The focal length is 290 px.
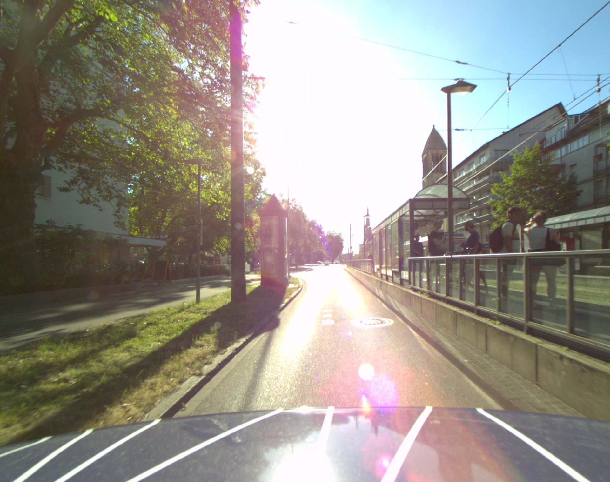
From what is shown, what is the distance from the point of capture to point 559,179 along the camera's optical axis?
92.7 feet

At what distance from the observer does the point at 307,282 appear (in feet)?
66.3

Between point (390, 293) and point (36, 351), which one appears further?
point (390, 293)

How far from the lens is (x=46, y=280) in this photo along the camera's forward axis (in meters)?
9.52

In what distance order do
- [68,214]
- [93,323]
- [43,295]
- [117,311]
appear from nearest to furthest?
[93,323], [117,311], [43,295], [68,214]

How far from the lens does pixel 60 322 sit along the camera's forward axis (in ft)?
23.6

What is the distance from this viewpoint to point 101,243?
38.8 ft

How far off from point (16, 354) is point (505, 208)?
127 ft

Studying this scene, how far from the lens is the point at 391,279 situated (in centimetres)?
1140

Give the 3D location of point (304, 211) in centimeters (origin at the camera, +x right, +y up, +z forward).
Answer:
(42, 677, 7072)

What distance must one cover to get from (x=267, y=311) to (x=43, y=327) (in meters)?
5.01

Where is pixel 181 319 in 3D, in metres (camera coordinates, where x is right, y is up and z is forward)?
(-3.11, -2.05, 7.62)

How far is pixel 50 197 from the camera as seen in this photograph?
58.3 feet

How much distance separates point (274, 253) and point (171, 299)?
20.4 feet

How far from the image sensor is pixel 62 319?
7565 mm

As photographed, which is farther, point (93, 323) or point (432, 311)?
point (93, 323)

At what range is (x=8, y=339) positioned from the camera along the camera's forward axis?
5.80 m

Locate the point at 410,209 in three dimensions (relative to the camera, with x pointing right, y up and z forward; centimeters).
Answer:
(320, 93, 847)

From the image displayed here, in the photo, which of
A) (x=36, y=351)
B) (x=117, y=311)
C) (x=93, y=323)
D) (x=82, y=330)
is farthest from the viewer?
(x=117, y=311)

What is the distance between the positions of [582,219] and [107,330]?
18.0m

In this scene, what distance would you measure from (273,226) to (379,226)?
5.88 metres

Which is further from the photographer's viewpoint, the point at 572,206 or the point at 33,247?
the point at 572,206

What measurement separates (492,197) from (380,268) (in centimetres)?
3763
